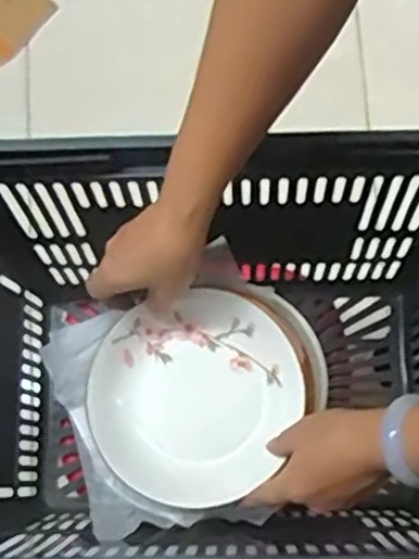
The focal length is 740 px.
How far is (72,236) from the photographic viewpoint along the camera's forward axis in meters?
0.664

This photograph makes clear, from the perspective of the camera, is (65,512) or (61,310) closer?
(65,512)

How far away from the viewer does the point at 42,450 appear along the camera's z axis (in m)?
0.720

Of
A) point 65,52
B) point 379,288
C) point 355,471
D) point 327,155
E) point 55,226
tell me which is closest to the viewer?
point 355,471

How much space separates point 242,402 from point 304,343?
72 mm

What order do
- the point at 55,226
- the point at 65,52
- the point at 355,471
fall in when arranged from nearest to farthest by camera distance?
the point at 355,471 → the point at 55,226 → the point at 65,52

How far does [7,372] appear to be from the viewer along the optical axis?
677 millimetres

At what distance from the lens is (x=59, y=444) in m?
0.734

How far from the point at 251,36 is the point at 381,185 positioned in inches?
7.11

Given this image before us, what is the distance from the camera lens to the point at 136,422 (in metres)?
0.587

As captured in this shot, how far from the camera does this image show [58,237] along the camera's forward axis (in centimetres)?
66.7

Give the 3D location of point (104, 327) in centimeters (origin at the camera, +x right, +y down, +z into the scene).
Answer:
(-8.7, 4.0, 62.1)

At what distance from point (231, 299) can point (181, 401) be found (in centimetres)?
9.2

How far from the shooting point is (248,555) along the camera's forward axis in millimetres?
495

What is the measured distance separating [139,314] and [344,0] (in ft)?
0.899

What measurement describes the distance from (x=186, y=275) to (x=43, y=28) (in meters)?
0.970

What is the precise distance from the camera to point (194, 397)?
595 millimetres

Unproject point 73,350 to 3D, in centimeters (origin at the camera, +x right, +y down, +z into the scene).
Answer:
(-11.3, 5.9, 61.8)

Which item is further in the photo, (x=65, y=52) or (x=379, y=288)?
(x=65, y=52)

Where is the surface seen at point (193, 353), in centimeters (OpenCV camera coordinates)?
(-1.3, 6.1, 60.4)

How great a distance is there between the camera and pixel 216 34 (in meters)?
0.470

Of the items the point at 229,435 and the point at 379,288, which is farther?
the point at 379,288

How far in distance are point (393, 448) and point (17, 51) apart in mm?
1124
